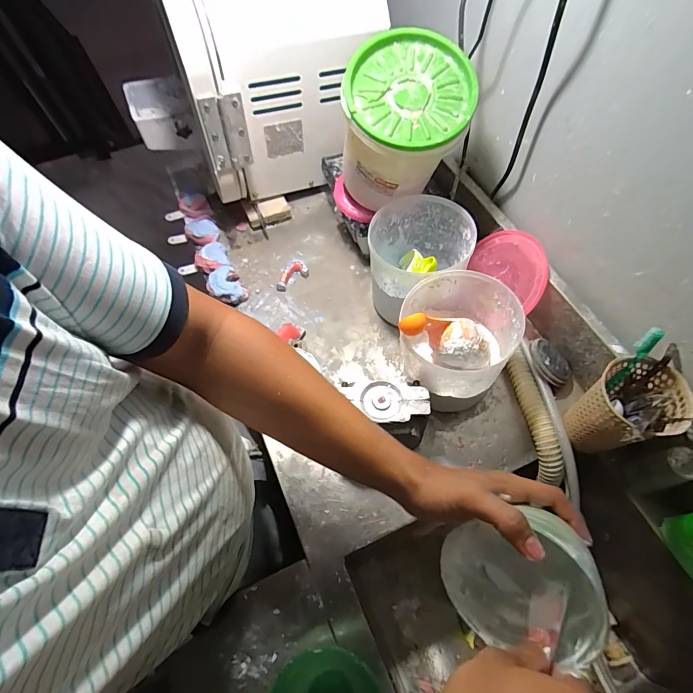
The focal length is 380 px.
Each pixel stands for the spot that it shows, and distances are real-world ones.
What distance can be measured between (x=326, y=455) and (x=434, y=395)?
0.220 meters

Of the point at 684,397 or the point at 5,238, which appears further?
the point at 684,397

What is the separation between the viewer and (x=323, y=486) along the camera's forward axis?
1.777 ft

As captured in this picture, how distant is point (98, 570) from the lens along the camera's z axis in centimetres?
24.0

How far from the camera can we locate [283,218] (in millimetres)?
805

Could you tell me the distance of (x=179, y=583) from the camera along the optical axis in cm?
30.6

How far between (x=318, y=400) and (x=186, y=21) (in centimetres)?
54.3

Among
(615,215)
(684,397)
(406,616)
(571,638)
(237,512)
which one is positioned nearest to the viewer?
(571,638)

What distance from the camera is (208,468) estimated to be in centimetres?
36.0

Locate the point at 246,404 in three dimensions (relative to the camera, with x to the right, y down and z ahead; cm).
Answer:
(-9.9, 5.9, 37.4)

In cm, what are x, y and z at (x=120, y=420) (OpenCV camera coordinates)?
(-18.8, 6.3, 31.5)

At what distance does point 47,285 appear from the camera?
0.250 m

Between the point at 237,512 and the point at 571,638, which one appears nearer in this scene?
the point at 571,638

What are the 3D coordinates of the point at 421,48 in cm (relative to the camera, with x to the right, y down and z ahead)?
(10.3, -39.8, 54.2)

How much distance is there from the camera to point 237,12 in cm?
61.8

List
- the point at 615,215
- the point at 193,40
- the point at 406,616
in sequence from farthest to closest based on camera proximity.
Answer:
1. the point at 406,616
2. the point at 193,40
3. the point at 615,215

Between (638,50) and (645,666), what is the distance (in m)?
0.911

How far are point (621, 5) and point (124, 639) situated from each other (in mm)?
728

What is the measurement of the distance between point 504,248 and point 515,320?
0.570ft

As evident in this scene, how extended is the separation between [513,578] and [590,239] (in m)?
0.453

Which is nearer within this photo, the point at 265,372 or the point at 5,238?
the point at 5,238

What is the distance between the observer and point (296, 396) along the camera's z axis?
0.355 meters

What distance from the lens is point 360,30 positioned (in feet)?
2.003
